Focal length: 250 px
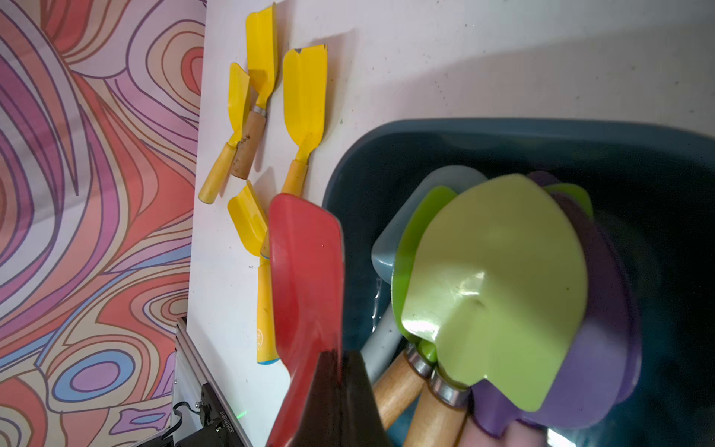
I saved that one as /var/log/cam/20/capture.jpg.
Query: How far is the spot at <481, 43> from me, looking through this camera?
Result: Around 15.6 cm.
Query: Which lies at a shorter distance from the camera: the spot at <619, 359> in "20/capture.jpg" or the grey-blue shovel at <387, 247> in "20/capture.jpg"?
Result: The spot at <619, 359> in "20/capture.jpg".
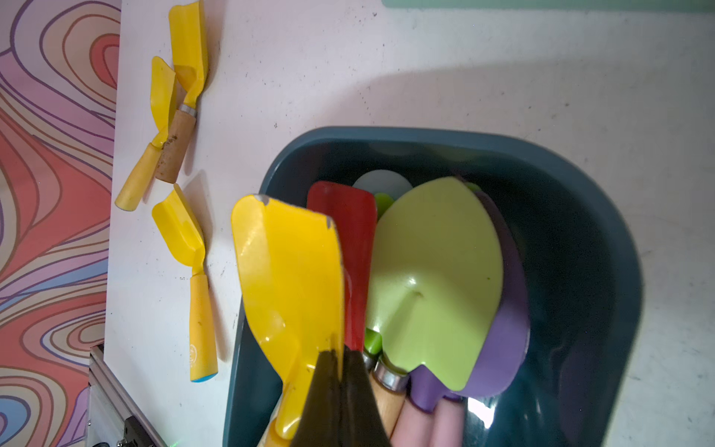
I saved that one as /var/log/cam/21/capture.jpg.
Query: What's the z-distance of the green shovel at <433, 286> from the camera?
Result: Around 12.4 cm.
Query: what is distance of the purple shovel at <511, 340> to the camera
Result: Around 11.6 cm.
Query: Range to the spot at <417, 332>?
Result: Around 13.0 cm.
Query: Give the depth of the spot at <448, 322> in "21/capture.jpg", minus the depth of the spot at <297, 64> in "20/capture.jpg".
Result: -13.0 cm.
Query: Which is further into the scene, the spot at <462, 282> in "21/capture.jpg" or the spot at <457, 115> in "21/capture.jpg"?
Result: The spot at <457, 115> in "21/capture.jpg".
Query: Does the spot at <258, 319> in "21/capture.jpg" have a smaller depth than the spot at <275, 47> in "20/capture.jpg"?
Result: Yes.
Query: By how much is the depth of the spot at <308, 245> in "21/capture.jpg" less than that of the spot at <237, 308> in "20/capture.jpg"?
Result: 29.5 cm.
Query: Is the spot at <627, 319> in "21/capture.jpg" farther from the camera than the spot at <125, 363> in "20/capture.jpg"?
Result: No.
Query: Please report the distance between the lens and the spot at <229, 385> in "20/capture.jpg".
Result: Around 40.6 cm.
